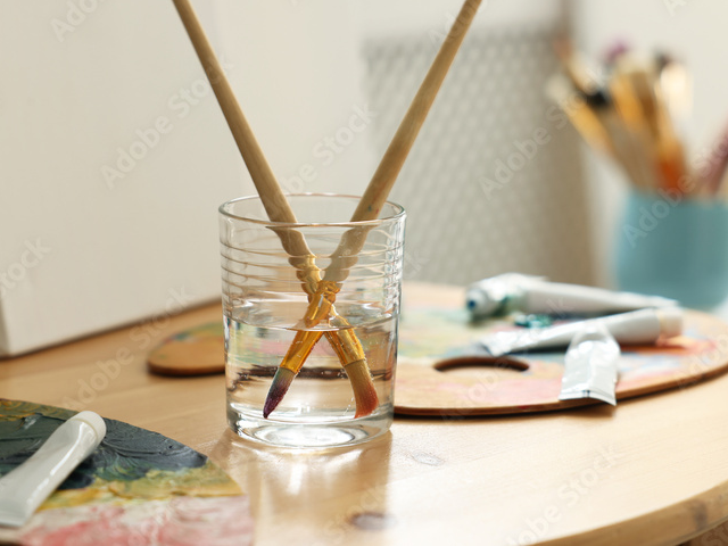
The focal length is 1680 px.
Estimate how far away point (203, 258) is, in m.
0.808
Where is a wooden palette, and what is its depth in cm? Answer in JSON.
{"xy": [480, 374], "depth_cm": 70.8}
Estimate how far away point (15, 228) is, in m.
0.729
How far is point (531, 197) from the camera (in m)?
1.383
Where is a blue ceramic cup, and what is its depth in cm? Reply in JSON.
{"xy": [677, 248], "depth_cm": 117.7}
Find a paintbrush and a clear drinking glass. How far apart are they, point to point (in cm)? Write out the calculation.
Paintbrush: at (263, 180), depth ≈ 64.3 cm
Clear drinking glass: at (312, 319), depth ≈ 62.5 cm
Gap across the image ≈ 5.5 cm
Depth gap = 64.3 - 62.5 = 1.8 cm
Distance = sqrt(gap across the image^2 + depth gap^2) = sqrt(5.5^2 + 1.8^2) = 5.8 cm
